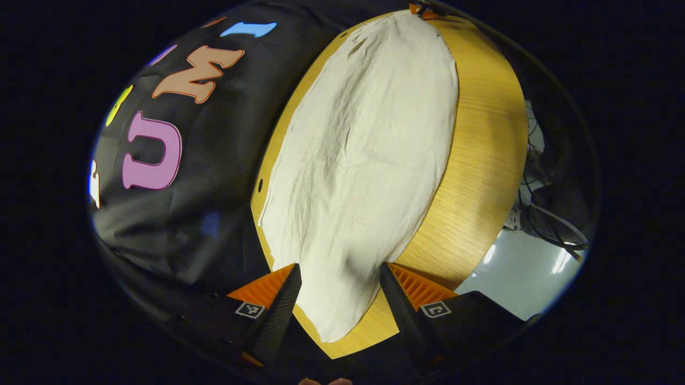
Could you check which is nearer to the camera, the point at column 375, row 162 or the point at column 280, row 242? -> the point at column 375, row 162
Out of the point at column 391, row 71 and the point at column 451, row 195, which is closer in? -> the point at column 451, row 195
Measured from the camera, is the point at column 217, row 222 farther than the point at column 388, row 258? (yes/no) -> yes
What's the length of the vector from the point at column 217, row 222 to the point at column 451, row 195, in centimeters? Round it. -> 74 cm
